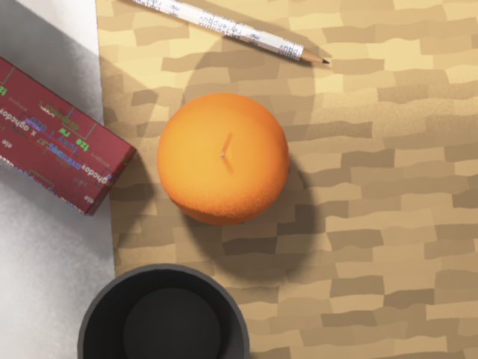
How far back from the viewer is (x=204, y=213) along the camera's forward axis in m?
0.66

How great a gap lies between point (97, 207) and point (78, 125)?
0.06 metres

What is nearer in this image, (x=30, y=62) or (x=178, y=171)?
(x=178, y=171)

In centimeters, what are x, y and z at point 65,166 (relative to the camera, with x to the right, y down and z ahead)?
(-9.9, -0.7, 67.8)

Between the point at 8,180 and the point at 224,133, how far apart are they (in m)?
0.15

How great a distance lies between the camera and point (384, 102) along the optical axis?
71.7 centimetres

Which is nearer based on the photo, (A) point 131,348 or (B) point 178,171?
(B) point 178,171

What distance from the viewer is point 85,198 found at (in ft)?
2.22

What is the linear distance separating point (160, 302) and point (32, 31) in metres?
0.18

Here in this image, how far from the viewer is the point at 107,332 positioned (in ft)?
2.19

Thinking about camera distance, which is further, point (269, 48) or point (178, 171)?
point (269, 48)

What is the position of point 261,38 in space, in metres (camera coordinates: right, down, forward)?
(0.014, -0.084, 0.710)

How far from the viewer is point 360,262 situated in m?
0.71

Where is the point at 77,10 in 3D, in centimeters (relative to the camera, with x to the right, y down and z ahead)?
(-9.7, -10.2, 71.8)

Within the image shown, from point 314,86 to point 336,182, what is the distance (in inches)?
2.33

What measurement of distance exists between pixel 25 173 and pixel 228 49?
0.14 metres

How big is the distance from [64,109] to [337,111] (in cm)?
16.3

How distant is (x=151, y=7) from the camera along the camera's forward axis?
714mm

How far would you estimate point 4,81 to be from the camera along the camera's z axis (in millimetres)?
680

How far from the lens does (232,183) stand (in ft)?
2.12

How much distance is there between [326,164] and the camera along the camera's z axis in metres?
0.71
